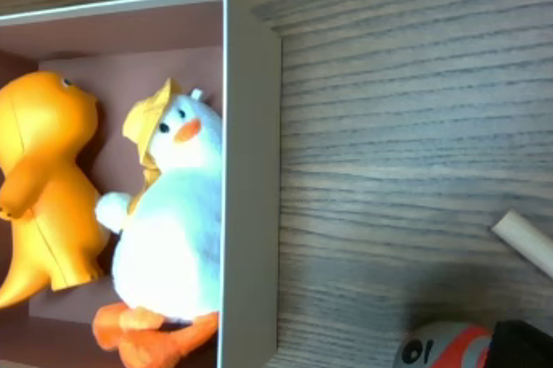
Q: Against the box at x=119, y=45, is the red toy positioned right or left in this shot?
A: Right.
Q: If the gripper picked up the box at x=119, y=45, would it bring it closer to the camera or farther from the camera to place it at the red toy?
A: Closer.
Q: Which way in the image, up or down, should the robot move the red toy to put it at the box at x=119, y=45?
A: Up.
